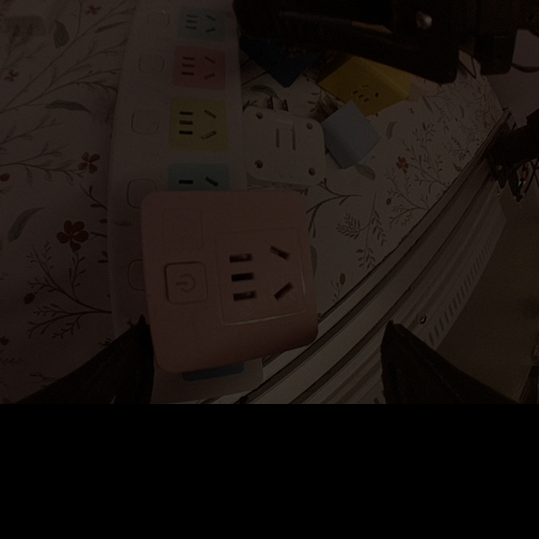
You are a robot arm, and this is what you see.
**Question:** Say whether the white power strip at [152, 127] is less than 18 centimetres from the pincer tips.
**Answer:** Yep

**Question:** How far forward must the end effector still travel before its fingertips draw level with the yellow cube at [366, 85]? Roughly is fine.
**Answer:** The yellow cube at [366, 85] lies ahead of the gripper tips, along the gripper axis, by 17 centimetres.

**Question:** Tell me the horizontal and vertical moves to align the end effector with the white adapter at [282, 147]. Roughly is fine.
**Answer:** Lining the jaws up with the white adapter at [282, 147] requires a translation of 1 centimetre right and 4 centimetres up.

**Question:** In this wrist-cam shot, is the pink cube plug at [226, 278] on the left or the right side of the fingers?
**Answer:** From the hand's current position, the pink cube plug at [226, 278] is to the left.

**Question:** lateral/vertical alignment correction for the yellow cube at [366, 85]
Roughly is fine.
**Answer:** The lateral and vertical move bringing the gripper in line with the yellow cube at [366, 85] is 8 centimetres right and 8 centimetres up.

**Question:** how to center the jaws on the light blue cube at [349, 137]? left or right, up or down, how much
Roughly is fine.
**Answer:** Aligning the claw with the light blue cube at [349, 137] in the gripper frame takes 6 centimetres right and 4 centimetres up.

